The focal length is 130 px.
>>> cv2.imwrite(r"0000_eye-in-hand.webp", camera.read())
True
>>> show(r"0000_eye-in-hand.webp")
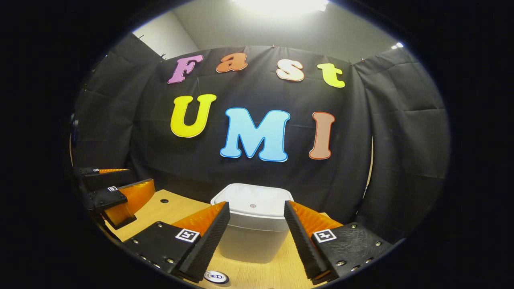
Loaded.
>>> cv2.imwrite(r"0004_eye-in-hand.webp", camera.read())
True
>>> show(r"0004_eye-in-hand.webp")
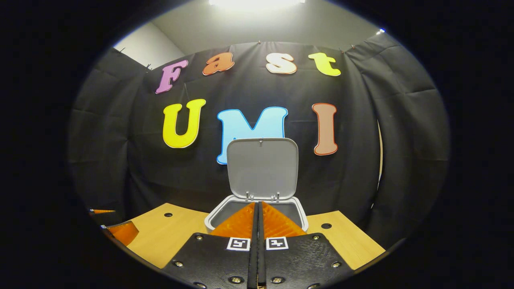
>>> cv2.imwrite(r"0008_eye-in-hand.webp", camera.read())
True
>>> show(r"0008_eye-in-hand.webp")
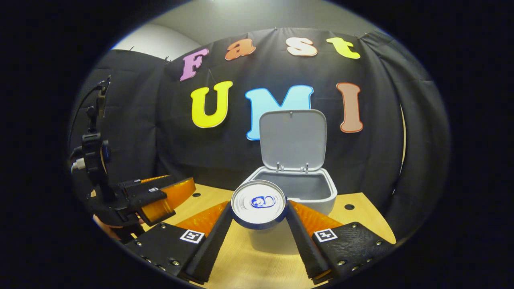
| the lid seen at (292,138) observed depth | 349 mm |
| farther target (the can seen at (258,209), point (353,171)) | point (353,171) |
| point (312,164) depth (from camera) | 353 mm |
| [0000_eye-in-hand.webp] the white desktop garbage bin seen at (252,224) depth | 218 mm |
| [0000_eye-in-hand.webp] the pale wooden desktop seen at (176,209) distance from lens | 522 mm |
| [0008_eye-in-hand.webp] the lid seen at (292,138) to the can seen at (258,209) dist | 268 mm |
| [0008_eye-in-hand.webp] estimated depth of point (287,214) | 124 mm |
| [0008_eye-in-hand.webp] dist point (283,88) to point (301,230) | 636 mm |
